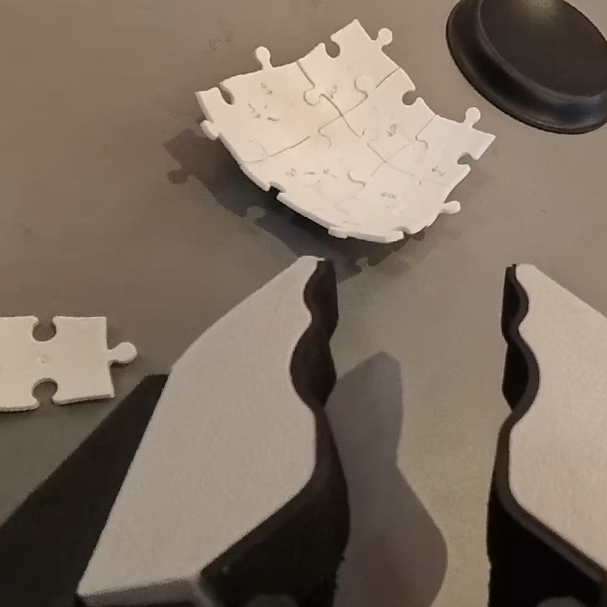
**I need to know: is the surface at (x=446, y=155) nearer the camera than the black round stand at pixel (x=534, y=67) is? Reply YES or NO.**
YES.

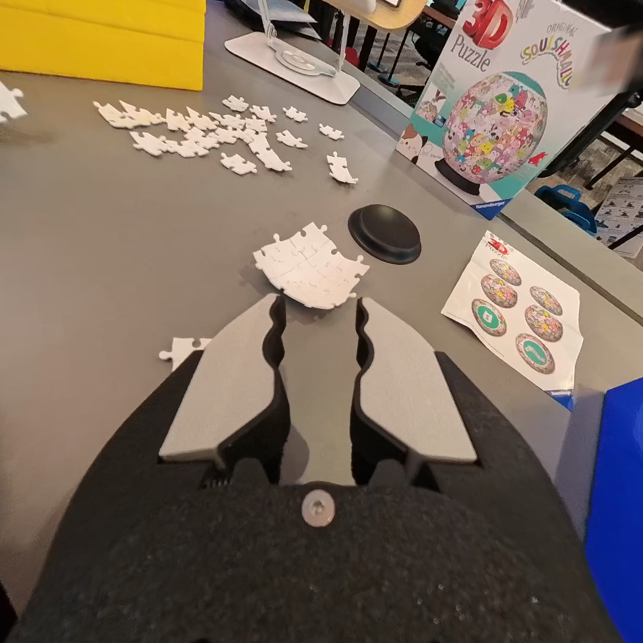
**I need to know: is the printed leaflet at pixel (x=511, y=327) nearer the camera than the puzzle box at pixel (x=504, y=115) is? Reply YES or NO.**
YES.

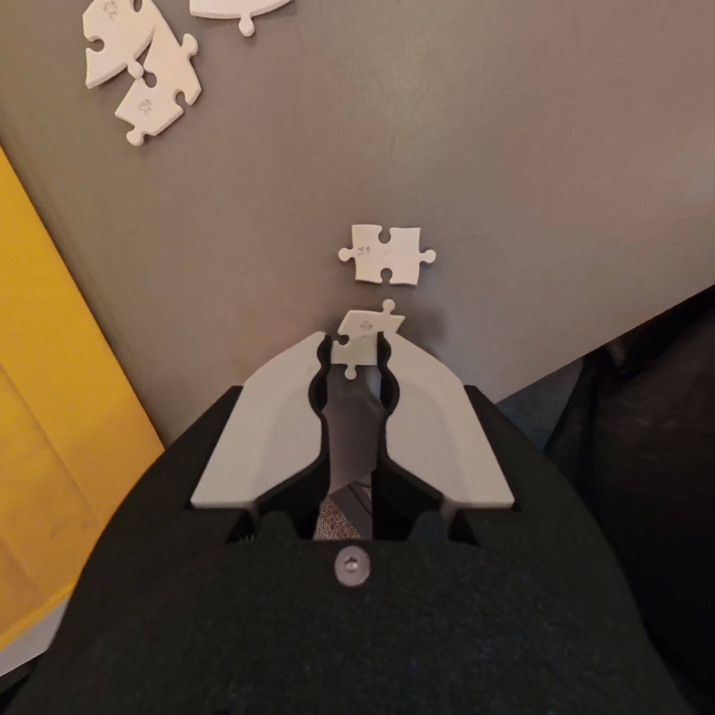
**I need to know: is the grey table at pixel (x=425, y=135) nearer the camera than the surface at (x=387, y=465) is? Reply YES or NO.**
NO.

